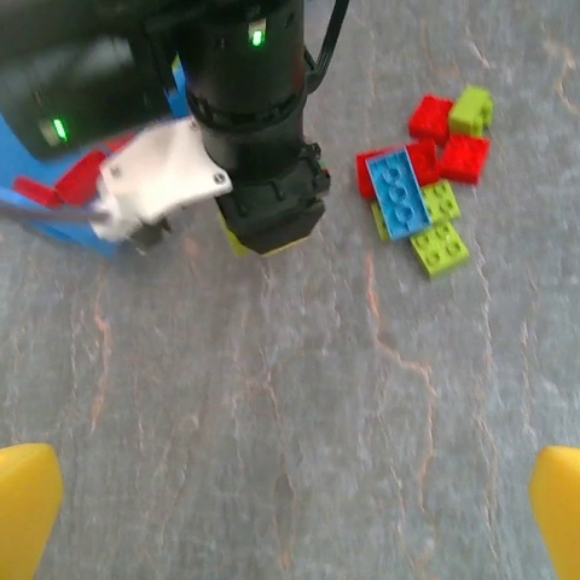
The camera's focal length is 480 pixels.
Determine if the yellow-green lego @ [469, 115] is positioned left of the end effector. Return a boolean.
false
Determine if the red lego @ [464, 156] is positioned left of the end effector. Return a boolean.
false
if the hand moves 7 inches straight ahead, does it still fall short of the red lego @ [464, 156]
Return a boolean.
true
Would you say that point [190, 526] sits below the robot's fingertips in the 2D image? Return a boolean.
true
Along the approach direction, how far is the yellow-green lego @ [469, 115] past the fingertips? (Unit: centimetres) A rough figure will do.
32
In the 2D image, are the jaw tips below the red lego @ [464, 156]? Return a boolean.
true
